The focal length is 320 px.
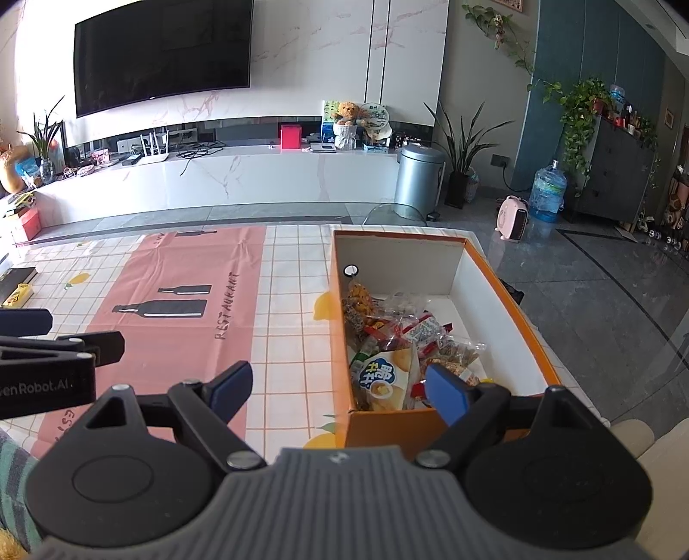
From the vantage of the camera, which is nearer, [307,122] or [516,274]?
[516,274]

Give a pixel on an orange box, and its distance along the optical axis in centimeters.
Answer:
(391, 428), 24.4 centimeters

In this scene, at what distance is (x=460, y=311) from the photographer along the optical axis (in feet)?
1.650

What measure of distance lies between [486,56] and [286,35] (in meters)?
1.337

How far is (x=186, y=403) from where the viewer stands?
0.077 m

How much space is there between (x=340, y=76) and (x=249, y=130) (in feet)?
2.176

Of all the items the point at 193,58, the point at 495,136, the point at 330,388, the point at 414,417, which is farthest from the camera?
the point at 495,136

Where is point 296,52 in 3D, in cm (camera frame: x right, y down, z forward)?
(-25.5, -139.6, 151.4)

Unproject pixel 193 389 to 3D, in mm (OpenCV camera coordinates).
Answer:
(-46, 31, 91)

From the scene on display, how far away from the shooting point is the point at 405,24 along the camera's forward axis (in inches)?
57.49

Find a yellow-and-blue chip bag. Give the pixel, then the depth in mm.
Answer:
(381, 377), 312 mm

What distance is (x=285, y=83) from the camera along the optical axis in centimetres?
162.9

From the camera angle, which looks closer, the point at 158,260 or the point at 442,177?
the point at 158,260

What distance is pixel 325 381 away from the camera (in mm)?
392

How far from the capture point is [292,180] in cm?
178.5

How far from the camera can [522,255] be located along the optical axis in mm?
1598

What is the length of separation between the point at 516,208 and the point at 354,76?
1236 mm

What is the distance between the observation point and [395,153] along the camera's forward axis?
182.3 cm

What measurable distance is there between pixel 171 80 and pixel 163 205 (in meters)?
0.774
